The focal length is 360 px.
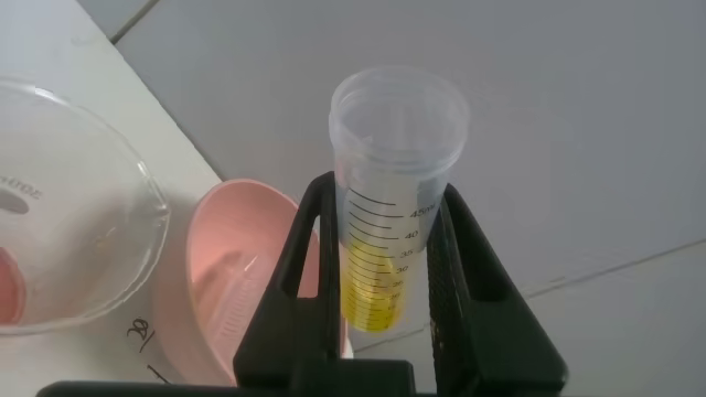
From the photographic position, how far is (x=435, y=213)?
0.358 feet

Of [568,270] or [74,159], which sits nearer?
[74,159]

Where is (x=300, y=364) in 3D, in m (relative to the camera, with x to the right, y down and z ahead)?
(-0.009, 0.030, 0.066)

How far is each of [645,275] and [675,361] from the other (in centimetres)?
12.9

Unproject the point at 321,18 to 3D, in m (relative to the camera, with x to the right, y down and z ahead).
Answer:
(-0.021, -0.137, 0.264)

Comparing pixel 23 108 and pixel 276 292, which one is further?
pixel 23 108

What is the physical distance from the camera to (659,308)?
346mm

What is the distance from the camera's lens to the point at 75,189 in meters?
0.22

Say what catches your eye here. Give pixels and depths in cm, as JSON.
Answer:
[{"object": "tube", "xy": [388, 249], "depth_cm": 11.3}]

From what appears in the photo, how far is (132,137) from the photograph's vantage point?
272 millimetres

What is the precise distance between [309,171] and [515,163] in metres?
0.18

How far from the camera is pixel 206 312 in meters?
0.25

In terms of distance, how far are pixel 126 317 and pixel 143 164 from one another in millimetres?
108

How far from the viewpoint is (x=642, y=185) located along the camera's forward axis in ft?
0.96

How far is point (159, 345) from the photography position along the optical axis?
0.22 m

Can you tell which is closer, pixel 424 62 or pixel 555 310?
pixel 424 62

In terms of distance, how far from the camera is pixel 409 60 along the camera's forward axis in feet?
0.89

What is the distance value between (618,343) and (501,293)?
40.6 cm
